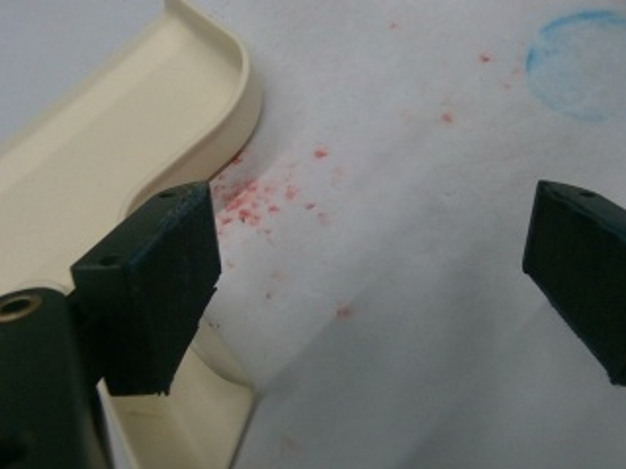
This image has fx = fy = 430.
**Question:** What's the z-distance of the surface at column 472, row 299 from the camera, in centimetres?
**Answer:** 11.5 cm

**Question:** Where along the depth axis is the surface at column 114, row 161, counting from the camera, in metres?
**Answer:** 0.180 m

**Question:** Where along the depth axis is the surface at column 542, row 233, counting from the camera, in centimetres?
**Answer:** 8.9 cm

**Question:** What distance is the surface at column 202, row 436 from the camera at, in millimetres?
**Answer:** 120 mm

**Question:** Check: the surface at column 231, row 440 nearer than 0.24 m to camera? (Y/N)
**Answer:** Y

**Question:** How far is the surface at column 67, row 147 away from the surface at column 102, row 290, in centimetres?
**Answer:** 14.9 cm

